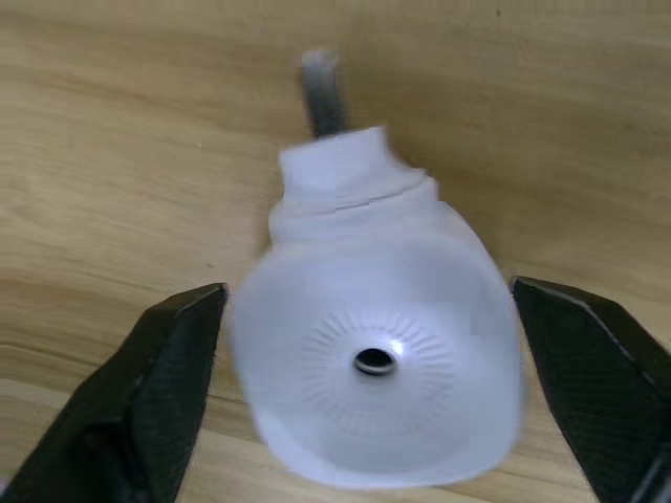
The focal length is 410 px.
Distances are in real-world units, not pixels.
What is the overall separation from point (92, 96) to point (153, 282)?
5.2cm

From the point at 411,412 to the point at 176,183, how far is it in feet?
0.27

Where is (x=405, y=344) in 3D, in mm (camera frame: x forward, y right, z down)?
(84, 14, 19)

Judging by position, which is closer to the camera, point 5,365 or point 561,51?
point 561,51

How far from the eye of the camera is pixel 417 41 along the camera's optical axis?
0.291 feet

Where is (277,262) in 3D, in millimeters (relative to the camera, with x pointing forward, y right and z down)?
(81, -12, 2)

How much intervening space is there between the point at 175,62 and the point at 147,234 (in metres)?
0.05

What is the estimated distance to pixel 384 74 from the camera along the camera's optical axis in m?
0.09

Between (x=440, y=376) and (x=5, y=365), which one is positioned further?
(x=5, y=365)

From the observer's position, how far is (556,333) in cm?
8.0

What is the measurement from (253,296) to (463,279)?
4.2 cm

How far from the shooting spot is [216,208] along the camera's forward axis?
0.11 meters

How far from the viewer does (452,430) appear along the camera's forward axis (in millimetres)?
87

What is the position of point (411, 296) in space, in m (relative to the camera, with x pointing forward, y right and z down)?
(0.077, 0.014, 0.008)

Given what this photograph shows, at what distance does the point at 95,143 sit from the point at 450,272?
0.10 m

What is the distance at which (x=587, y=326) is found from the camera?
7.1 cm

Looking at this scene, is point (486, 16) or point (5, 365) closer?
point (486, 16)

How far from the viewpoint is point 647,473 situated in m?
0.06

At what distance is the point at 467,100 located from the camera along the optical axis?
0.301 feet

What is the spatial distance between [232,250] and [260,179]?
2.2cm

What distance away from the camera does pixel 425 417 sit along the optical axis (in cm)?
8.8
